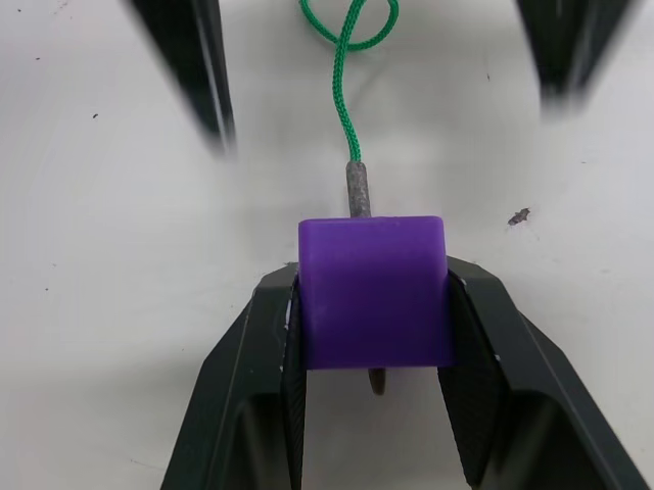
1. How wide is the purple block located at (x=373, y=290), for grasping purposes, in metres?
About 0.028m.
